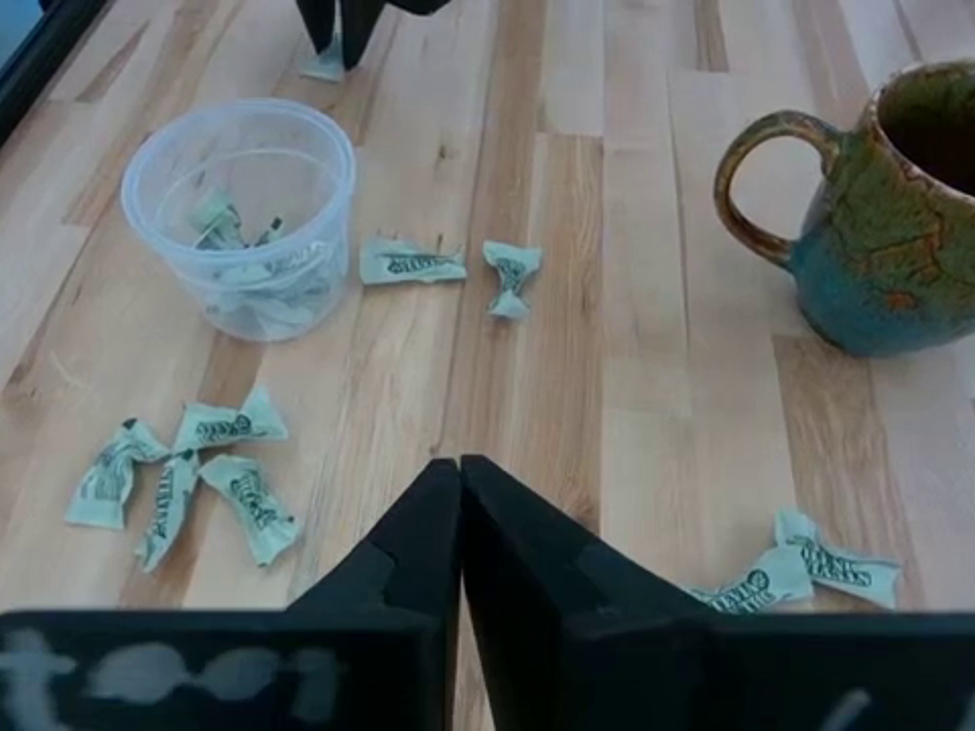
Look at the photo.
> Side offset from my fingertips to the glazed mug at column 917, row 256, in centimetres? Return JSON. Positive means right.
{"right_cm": 19.5}
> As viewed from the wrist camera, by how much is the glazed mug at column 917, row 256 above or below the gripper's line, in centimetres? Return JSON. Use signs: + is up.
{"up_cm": 1.0}
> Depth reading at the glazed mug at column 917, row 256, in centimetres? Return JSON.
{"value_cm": 26.1}
